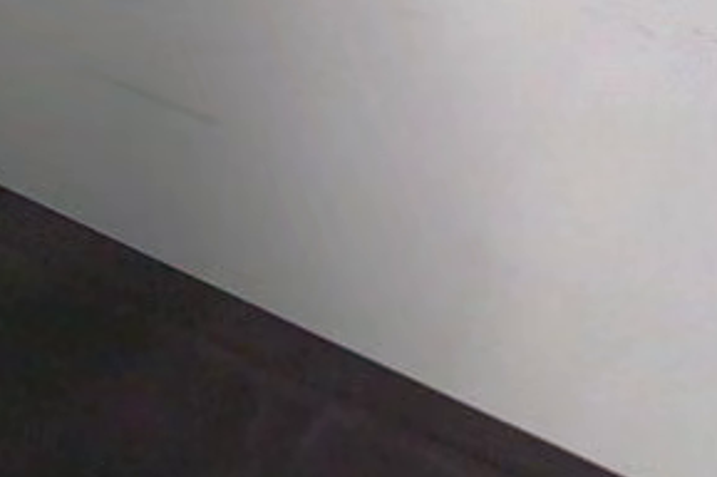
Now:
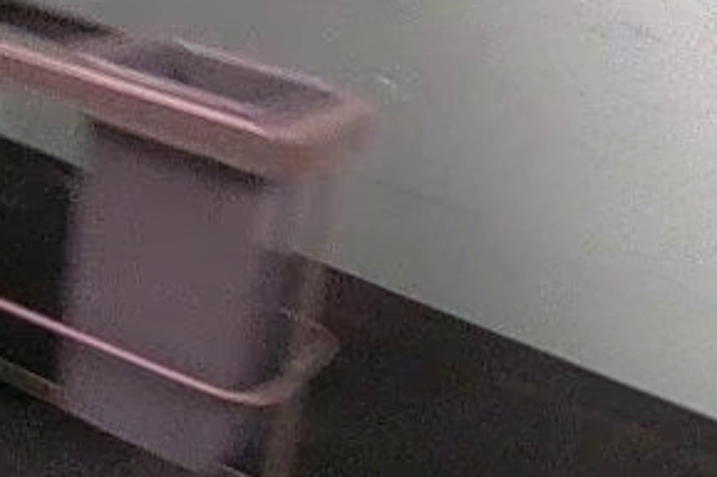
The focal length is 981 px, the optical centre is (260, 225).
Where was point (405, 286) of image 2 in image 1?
[131, 199]
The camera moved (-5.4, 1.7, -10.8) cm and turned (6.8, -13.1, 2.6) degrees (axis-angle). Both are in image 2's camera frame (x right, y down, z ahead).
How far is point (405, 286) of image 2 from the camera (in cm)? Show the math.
Match in image 1: (131, 199)
Lens distortion: small
Without the rotation = (131, 199) rotated by (-6.8, 13.1, -2.6) degrees = (358, 317)
Disparity in x = 358 - 405 = -47 px
Pixels from centre = 358 - 260 = 98 px
Depth = (focal length * move right - pixels from centre * move ahead) / disparity = (981 * (-5.4) - 98 * (-10.8)) / (-47) = (-5297.4 - (-1058.4)) / (-47) = -4239 / (-47) = 90.2 cm
